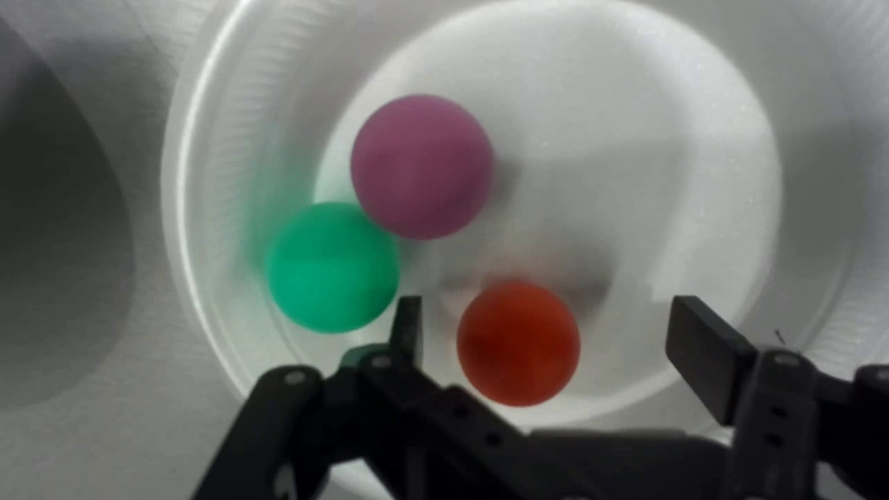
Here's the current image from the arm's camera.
1. Let's figure out how wide the green ball @ column 333, row 267 is.
Options: 0.8 inches | 1.6 inches
1.6 inches
2. Tell me the distance between the green ball @ column 333, row 267 and the purple ball @ column 422, row 166.
Options: 4.2 inches | 0.9 inches | 2.6 inches | 1.6 inches
1.6 inches
